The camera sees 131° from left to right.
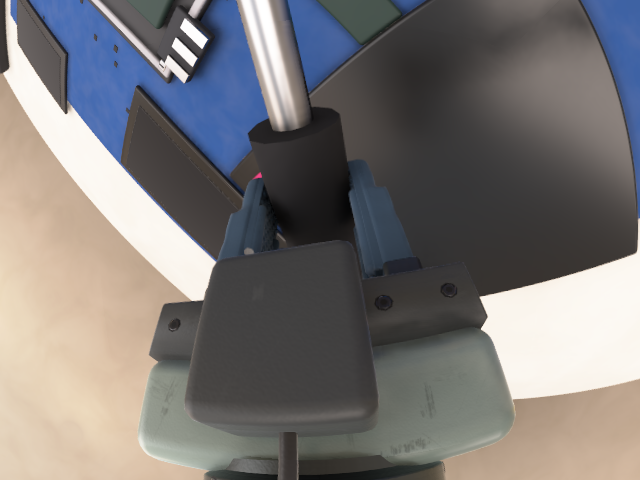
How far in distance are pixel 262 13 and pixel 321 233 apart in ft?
0.342

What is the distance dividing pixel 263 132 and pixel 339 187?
0.044 m

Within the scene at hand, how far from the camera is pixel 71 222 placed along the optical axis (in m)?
1.338

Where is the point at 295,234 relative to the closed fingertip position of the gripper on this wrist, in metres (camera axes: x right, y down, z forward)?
(-0.007, 0.026, -0.012)

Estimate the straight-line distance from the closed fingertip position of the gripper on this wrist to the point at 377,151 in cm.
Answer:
14.6

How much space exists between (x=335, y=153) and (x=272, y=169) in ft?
0.093

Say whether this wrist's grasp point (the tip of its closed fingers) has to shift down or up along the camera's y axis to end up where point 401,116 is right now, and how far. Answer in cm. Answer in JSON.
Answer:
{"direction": "up", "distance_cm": 8.5}

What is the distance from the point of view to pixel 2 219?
3.163 ft

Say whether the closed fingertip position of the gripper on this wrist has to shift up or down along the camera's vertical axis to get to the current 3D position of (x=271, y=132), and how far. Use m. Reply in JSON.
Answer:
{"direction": "up", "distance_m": 0.019}

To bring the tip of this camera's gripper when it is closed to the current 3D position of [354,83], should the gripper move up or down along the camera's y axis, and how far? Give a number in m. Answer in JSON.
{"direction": "up", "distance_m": 0.115}

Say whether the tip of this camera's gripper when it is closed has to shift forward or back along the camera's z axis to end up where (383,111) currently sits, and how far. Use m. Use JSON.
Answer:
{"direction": "forward", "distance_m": 0.083}

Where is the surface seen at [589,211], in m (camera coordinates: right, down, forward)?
(0.282, -0.030, 0.196)

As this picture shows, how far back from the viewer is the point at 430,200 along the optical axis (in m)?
0.285

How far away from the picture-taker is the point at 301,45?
9.03 inches

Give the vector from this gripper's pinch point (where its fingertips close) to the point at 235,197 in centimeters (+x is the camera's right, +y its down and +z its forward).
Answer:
(-12.7, -3.8, 26.7)

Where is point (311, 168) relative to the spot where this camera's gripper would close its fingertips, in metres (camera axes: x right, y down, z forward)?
(0.002, -0.002, -0.040)

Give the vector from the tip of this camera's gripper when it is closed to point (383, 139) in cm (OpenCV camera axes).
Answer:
(6.8, -7.0, 10.4)

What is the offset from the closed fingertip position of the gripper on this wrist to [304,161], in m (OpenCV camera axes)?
(-0.001, -0.004, -0.043)

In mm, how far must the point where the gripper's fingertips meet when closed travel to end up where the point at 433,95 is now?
151

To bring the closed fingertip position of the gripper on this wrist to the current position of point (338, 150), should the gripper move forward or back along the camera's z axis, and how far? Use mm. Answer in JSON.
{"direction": "back", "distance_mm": 36}
